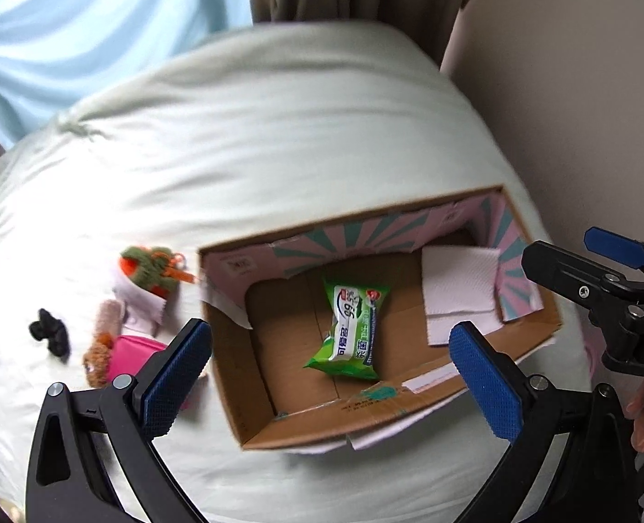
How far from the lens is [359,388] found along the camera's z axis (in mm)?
280

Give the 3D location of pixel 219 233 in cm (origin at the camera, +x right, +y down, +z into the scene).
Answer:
(-13.0, -3.4, 33.9)

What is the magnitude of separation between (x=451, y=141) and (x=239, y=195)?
334 millimetres

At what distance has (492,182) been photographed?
1.193ft

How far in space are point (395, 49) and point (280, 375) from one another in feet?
1.990

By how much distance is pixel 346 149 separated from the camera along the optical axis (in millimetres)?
378

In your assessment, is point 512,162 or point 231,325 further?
point 512,162

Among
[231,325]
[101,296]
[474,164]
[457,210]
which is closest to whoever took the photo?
[231,325]

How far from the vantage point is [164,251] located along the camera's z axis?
1.024 ft

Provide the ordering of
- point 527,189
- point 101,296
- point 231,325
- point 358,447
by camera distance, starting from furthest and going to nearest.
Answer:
point 527,189
point 101,296
point 231,325
point 358,447

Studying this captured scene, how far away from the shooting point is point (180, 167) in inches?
14.53

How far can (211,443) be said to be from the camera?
260 millimetres

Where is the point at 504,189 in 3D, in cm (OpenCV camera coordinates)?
(19.3, -7.3, 24.6)

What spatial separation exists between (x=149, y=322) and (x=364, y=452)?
0.294 meters

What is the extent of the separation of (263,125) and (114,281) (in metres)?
0.320

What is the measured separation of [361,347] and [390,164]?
0.253 meters

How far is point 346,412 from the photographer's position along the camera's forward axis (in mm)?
216

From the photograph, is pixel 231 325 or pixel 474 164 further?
pixel 474 164

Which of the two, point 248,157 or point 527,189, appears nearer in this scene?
point 248,157

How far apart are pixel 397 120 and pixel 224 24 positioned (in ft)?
2.184

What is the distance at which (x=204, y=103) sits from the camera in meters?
0.408

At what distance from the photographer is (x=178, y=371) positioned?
0.277ft

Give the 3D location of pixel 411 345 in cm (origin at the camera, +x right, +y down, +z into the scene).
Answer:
(9.9, 9.5, 29.5)
